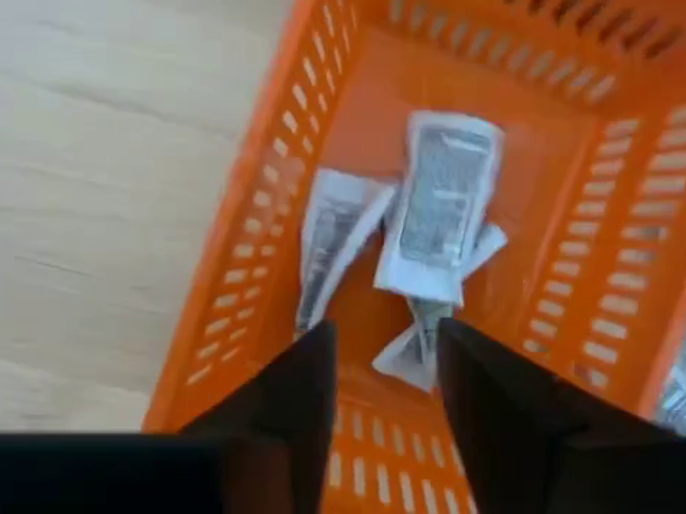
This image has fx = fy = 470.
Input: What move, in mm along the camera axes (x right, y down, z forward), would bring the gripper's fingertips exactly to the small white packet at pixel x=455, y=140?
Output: (26, -55, 38)
